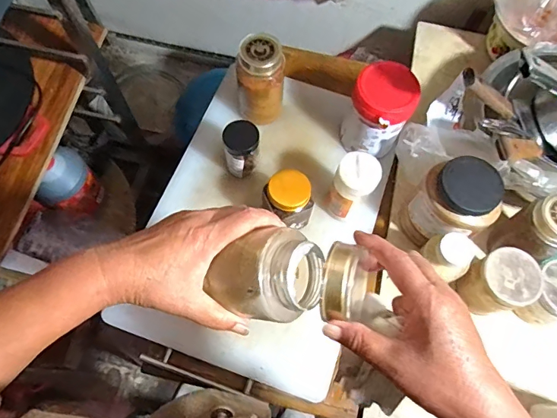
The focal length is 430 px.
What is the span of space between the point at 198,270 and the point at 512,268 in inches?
18.32

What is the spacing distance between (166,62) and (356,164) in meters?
0.914

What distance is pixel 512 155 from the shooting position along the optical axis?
0.591 metres

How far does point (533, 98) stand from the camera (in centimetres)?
72.2

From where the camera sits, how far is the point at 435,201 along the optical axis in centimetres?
60.8

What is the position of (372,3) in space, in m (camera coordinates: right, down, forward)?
(0.218, -0.475, 0.999)

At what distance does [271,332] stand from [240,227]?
331 mm

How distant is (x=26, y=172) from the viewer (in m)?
0.875

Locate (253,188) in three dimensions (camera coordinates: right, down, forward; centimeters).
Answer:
(-4.3, -3.4, 73.9)

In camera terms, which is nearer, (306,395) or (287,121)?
(306,395)

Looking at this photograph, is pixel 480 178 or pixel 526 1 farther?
pixel 526 1

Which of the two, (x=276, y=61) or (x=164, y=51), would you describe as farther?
(x=164, y=51)

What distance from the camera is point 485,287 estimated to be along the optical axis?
1.996 feet

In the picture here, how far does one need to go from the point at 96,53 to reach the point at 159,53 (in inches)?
18.29

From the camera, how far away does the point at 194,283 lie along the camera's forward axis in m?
0.366

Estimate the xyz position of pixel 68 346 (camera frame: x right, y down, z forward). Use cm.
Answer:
(-51.8, 33.7, 106.4)

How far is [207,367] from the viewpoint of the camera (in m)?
0.638

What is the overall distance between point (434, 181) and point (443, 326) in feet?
1.144

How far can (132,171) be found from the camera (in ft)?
4.072

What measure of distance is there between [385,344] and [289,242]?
4.26 inches

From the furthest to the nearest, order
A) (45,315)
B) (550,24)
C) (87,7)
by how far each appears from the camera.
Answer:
(87,7), (550,24), (45,315)

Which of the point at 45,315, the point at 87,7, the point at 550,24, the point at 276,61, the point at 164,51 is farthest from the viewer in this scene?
the point at 164,51

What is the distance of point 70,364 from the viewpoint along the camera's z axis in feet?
3.505
